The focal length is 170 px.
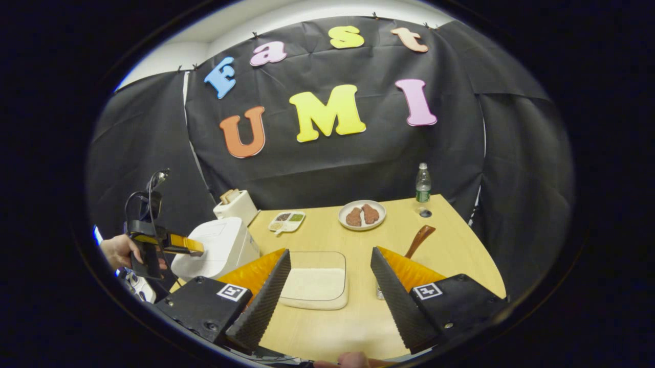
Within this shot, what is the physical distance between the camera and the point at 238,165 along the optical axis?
0.882 m

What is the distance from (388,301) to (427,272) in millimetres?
36

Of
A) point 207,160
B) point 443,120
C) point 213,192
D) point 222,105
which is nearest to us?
point 443,120

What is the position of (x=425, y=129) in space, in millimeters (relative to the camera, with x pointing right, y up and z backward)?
(501, 344, -693)

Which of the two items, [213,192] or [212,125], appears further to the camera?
[213,192]

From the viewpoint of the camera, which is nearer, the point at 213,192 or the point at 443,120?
the point at 443,120

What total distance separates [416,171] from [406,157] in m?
0.110

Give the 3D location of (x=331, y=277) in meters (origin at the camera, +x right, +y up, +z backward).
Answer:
(0.008, -0.276, -0.381)

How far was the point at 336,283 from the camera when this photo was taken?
357 millimetres

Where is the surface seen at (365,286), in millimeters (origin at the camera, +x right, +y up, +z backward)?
(96, -295, -347)

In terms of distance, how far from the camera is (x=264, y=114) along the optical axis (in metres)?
0.777

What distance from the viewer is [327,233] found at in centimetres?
61.5

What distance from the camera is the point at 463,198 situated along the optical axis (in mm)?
778

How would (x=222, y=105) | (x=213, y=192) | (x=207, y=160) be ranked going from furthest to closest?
(x=213, y=192)
(x=207, y=160)
(x=222, y=105)

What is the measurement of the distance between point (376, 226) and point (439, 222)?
254 mm

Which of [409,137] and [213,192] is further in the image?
[213,192]

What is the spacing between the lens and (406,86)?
62.3cm

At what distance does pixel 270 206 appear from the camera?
95.6 cm

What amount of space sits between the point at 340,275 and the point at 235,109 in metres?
1.055

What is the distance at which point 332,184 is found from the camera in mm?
873

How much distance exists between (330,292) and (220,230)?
0.389m

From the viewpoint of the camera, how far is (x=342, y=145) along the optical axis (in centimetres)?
80.3

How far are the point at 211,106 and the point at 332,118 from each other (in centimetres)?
80.1
